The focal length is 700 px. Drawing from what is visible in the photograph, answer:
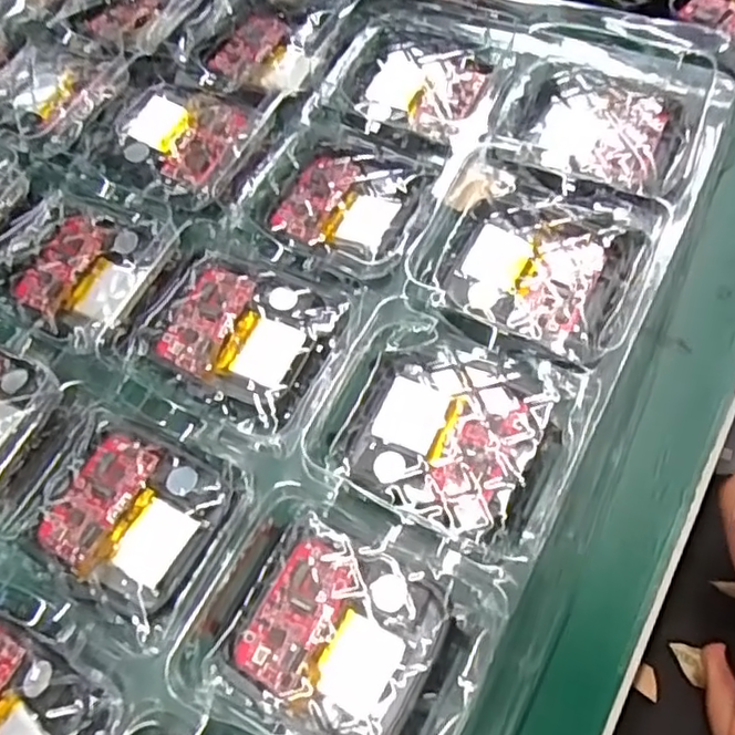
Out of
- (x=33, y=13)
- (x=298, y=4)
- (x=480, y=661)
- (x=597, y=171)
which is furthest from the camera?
(x=33, y=13)

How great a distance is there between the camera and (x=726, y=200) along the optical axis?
0.627 ft

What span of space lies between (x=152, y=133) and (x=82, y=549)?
0.414 ft

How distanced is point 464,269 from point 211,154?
86 mm

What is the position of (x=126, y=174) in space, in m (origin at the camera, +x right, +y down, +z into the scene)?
(-0.070, -0.056, 0.202)

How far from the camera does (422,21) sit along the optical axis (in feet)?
0.70

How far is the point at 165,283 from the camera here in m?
0.18

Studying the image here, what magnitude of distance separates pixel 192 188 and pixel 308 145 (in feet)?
0.12

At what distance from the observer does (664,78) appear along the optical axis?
0.20 meters

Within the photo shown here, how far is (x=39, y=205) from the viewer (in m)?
0.20

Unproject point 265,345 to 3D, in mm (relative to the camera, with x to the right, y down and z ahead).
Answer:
(-26, -6, 179)

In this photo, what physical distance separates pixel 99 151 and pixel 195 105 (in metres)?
0.03

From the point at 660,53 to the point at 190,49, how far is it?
0.476 feet

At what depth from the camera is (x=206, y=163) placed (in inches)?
8.12

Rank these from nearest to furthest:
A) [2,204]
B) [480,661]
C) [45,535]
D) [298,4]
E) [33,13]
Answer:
1. [480,661]
2. [45,535]
3. [2,204]
4. [298,4]
5. [33,13]

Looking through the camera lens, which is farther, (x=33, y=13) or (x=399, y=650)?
(x=33, y=13)

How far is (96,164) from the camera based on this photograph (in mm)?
205

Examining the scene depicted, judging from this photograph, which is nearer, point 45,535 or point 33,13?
point 45,535

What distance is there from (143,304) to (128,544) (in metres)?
0.06

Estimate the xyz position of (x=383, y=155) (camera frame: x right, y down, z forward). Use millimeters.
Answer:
(4, -59, 195)

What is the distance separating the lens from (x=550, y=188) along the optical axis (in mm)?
180

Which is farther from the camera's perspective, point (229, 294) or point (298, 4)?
point (298, 4)

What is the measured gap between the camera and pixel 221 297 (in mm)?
184
